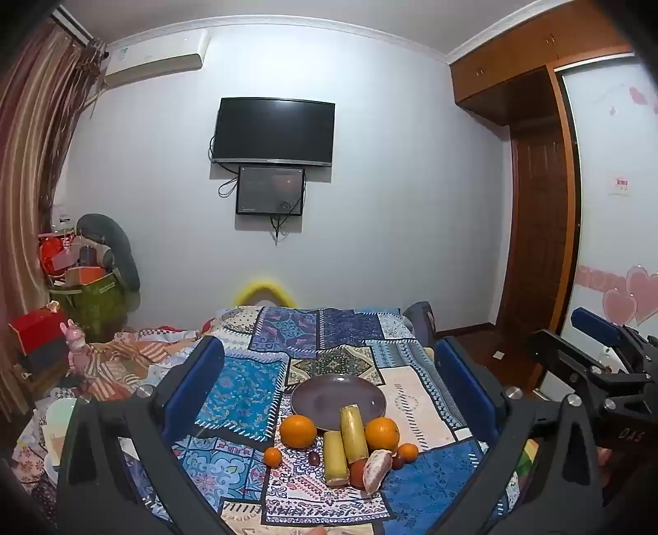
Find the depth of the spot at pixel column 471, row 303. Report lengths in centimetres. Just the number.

202.5

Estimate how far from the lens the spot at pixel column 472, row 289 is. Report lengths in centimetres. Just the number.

199.4

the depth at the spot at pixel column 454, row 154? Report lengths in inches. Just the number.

67.3

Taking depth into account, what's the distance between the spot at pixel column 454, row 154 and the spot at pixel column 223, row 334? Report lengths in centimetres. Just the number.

199.2

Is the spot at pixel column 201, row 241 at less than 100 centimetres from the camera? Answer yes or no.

no

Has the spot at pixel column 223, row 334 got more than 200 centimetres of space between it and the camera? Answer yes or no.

no

